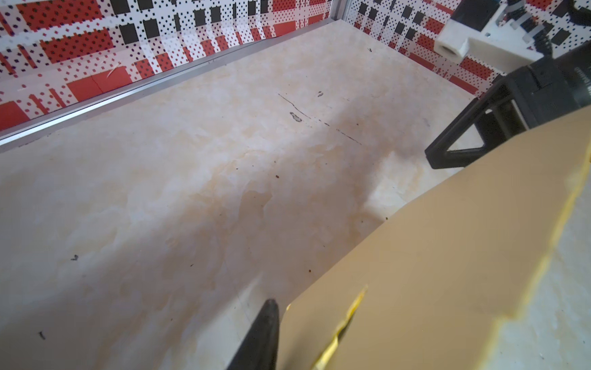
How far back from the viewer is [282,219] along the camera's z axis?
9.36 inches

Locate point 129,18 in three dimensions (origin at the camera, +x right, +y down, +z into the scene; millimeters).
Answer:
(-213, -200, 304)

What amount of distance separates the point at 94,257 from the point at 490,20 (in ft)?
1.252

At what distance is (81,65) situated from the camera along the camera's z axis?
29.4 cm

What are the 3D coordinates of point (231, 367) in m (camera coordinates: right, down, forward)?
(-0.017, 0.046, 0.063)

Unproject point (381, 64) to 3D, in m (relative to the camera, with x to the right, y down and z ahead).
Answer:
(0.185, -0.238, 0.472)

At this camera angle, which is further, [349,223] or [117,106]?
[117,106]

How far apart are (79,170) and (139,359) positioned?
6.84 inches

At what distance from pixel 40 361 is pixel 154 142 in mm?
183

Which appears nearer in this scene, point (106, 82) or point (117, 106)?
point (117, 106)

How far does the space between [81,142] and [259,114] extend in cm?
19.2

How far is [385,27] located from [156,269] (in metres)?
0.678

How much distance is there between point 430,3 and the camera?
19.44 inches

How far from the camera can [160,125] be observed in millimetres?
278

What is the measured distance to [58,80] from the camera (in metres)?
0.284

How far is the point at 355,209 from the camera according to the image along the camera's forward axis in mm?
260

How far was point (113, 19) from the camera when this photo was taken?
0.291 meters

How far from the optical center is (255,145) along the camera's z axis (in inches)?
11.30

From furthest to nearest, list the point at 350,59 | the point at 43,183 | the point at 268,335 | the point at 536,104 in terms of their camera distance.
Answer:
the point at 350,59 > the point at 43,183 > the point at 536,104 > the point at 268,335

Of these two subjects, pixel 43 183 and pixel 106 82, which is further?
pixel 106 82

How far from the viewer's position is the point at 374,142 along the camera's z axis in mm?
329

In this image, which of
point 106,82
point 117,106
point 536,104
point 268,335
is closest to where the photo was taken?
point 268,335

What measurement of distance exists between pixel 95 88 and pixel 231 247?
0.928 feet
